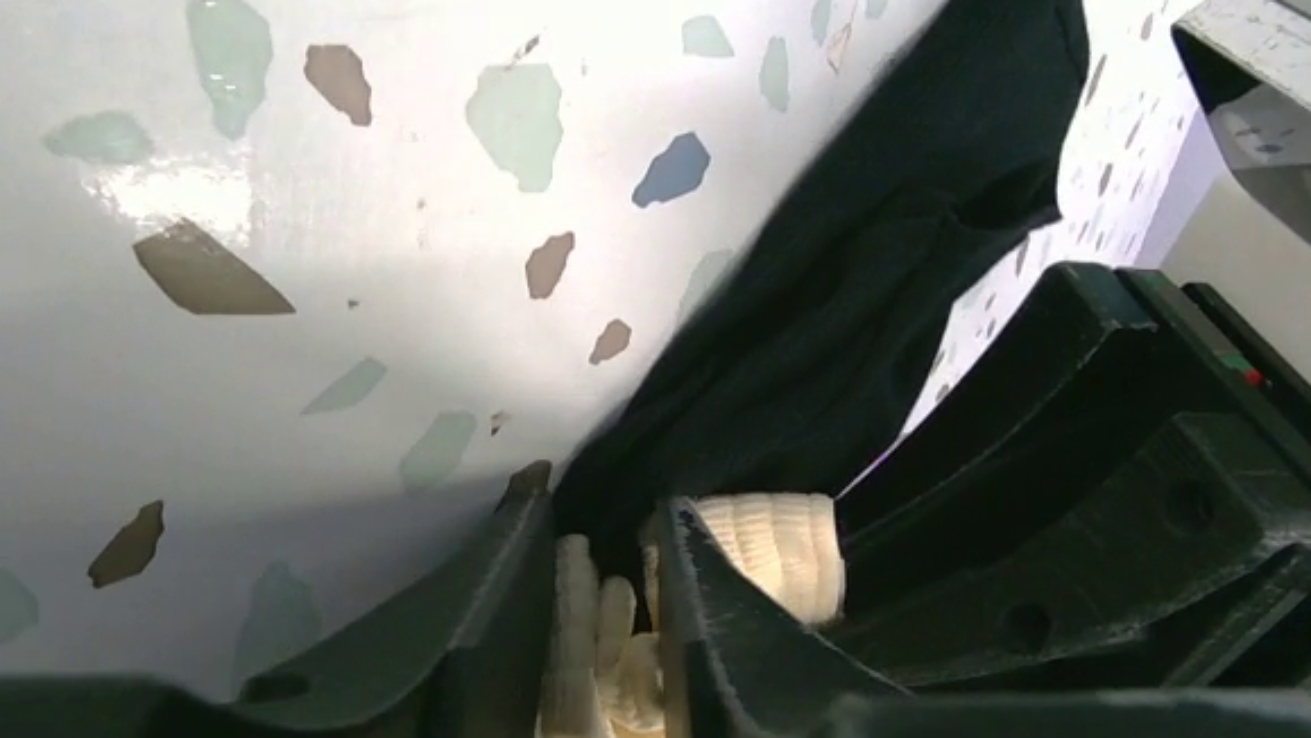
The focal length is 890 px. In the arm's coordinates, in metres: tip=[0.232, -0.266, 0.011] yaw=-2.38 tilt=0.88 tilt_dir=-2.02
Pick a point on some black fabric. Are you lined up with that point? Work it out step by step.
Black fabric: pixel (793, 376)
Where the gripper would land if it went straight down: (560, 488)
Gap right in the image ≈ 0.057 m
Gap up in the image ≈ 0.001 m
Image right, in the arm's axes = (cos(yaw), sin(yaw)) = (cos(-2.38), sin(-2.38)) = (-0.724, -0.690)
Image up, in the arm's axes = (-sin(yaw), cos(yaw)) = (0.690, -0.724)
Move = gap right · image right + gap up · image up = 0.057 · (-0.724, -0.690) + 0.001 · (0.690, -0.724) = (-0.041, -0.040) m
New position = tip + move = (0.232, -0.266) + (-0.041, -0.040) = (0.191, -0.306) m
Length of the move = √((-0.041)² + (-0.040)²) = 0.057 m
Lined up (within 0.02 m)? 0.057 ≥ 0.02, so no
